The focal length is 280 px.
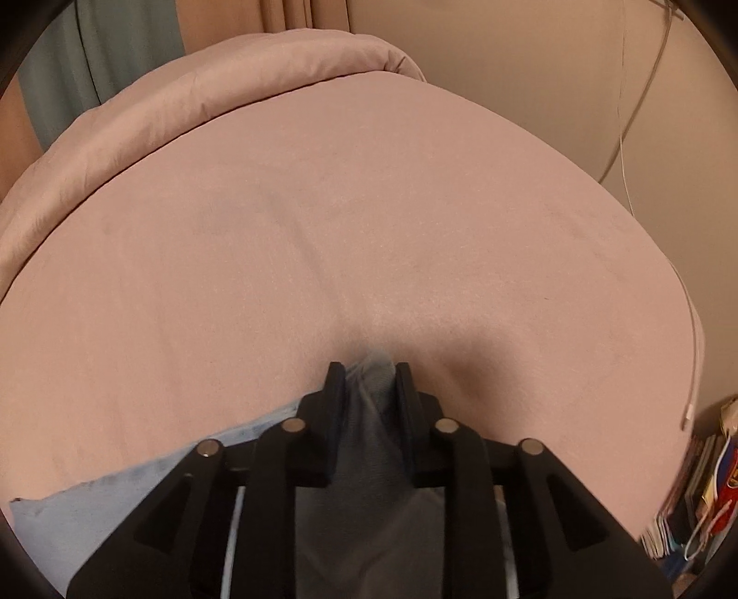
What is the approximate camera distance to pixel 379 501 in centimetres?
9.8

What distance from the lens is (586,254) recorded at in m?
0.157

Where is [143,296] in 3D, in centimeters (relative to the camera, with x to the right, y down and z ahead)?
(-15.6, -0.8, 15.2)

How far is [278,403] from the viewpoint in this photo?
0.402ft

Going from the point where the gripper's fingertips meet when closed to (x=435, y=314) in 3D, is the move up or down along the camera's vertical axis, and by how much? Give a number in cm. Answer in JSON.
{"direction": "up", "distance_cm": 3.3}

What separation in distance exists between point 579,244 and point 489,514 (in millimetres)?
196

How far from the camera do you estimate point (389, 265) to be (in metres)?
0.155

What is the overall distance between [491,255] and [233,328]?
153 millimetres

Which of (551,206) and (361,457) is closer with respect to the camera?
(361,457)

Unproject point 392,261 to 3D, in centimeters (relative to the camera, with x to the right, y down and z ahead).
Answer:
(1.4, -2.6, 15.7)

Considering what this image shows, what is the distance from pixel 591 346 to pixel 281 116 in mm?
382

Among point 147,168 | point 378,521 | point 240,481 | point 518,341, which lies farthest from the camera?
point 147,168

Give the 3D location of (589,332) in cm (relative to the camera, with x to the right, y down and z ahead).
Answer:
(13.2, 1.5, 12.9)

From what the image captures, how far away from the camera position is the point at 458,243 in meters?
0.161

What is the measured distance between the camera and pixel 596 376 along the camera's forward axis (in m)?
0.117

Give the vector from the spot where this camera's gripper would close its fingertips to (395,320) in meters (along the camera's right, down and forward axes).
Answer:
(0.013, -0.030, 0.010)

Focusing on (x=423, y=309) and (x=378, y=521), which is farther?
(x=423, y=309)

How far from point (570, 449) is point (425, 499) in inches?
3.06

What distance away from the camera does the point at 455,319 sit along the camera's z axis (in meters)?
0.137

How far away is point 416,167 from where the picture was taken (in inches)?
7.86

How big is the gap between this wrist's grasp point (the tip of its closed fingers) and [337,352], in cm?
2.2

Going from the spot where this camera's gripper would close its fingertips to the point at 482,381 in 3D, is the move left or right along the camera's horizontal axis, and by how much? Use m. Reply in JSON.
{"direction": "right", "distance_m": 0.053}

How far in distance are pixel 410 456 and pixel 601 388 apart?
0.414 feet

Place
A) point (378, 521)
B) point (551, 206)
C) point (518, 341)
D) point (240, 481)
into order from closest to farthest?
point (240, 481) < point (378, 521) < point (518, 341) < point (551, 206)

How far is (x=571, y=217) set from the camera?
0.571ft

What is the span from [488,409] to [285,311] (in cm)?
11.2

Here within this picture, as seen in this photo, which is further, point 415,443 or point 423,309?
point 423,309
